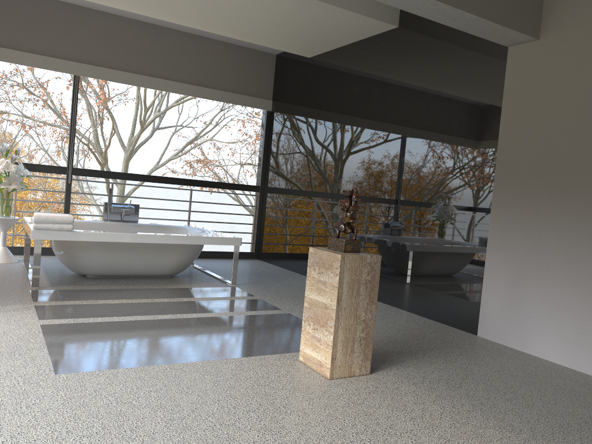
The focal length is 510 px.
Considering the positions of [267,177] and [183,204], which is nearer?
[267,177]

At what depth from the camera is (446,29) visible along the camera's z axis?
4624 millimetres

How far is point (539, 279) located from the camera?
371cm

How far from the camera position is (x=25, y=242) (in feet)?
18.0

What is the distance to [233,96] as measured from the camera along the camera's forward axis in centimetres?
715

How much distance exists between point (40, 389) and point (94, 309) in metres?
1.55

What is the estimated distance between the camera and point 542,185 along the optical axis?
3.73 metres

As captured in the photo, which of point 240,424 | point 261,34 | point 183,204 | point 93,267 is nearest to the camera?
point 240,424

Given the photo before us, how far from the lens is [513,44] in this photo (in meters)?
3.98

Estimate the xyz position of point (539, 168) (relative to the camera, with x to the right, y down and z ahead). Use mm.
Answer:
(1785, -354, 3754)

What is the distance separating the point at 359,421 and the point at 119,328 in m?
1.86

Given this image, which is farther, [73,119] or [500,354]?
[73,119]

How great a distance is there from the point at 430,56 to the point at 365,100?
973 mm

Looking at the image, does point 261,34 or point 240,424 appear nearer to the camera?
point 240,424

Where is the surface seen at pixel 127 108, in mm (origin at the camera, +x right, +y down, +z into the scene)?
(-2694, -1725, 8195)

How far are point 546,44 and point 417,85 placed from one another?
132 cm

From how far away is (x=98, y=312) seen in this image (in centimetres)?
380

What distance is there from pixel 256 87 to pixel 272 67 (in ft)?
1.29

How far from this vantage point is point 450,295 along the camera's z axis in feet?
14.5

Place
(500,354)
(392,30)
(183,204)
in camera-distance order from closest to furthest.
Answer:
1. (500,354)
2. (392,30)
3. (183,204)

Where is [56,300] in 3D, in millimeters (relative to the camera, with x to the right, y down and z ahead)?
(-1890, 658, 4044)

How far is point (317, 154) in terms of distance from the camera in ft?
20.8

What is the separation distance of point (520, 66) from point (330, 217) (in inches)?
107
